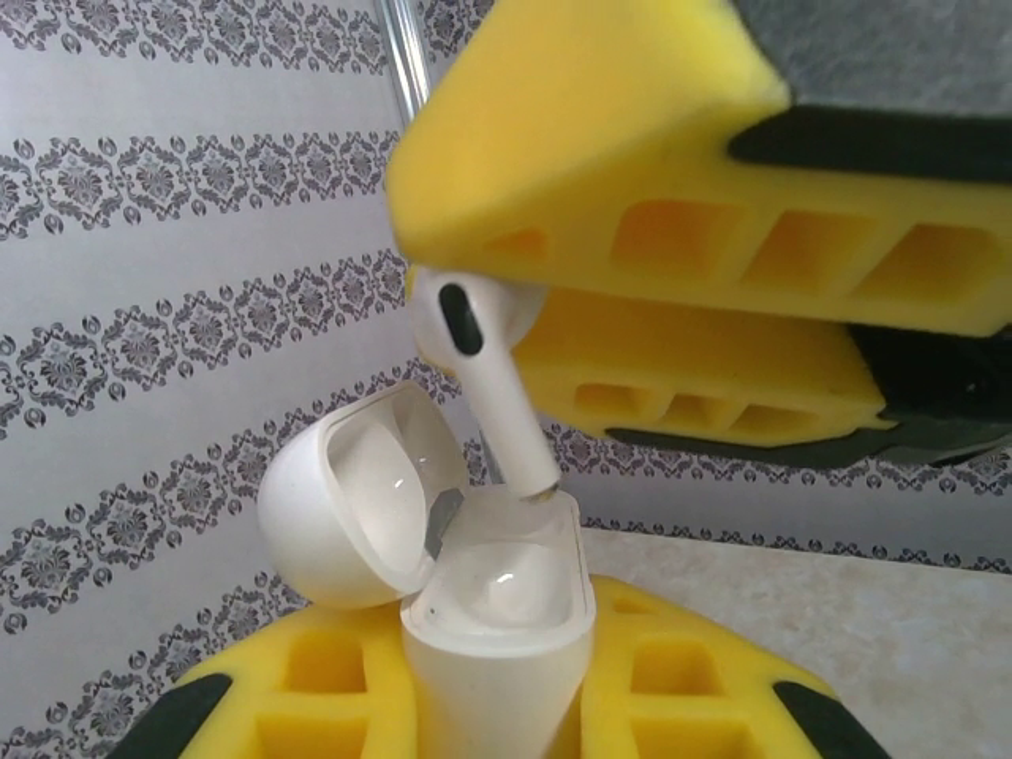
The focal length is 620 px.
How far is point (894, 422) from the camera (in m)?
0.081
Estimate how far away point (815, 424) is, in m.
0.086
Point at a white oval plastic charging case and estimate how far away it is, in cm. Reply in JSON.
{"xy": [497, 609], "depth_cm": 6.8}
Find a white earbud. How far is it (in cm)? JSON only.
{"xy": [468, 317], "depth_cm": 6.4}
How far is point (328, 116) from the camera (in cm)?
67.5
